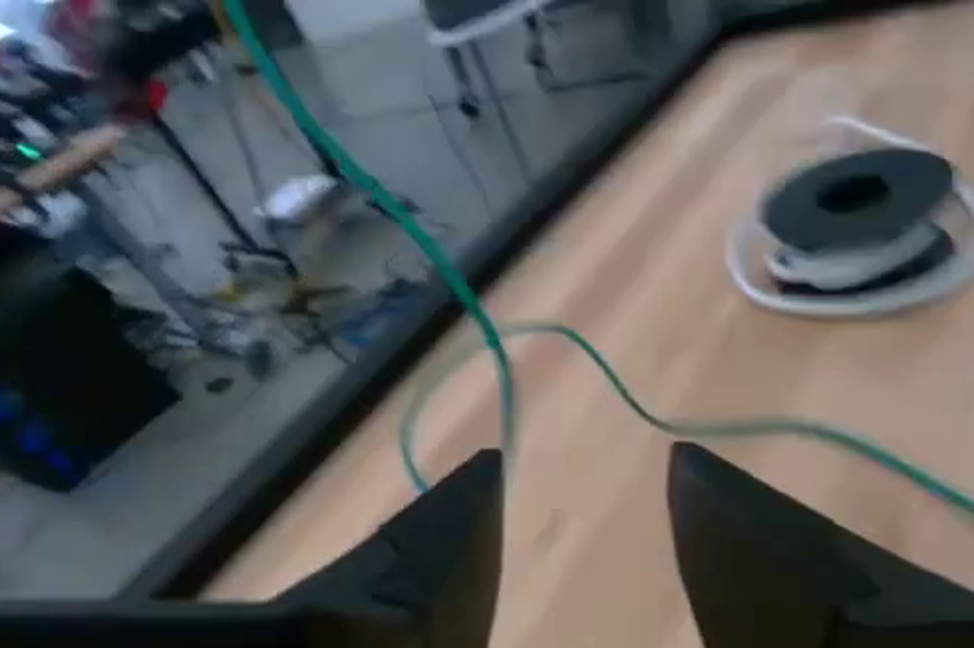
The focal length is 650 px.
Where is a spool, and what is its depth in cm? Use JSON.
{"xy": [869, 259], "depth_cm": 22.6}
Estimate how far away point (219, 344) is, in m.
2.31
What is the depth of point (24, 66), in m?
2.06
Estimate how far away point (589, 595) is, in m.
0.20
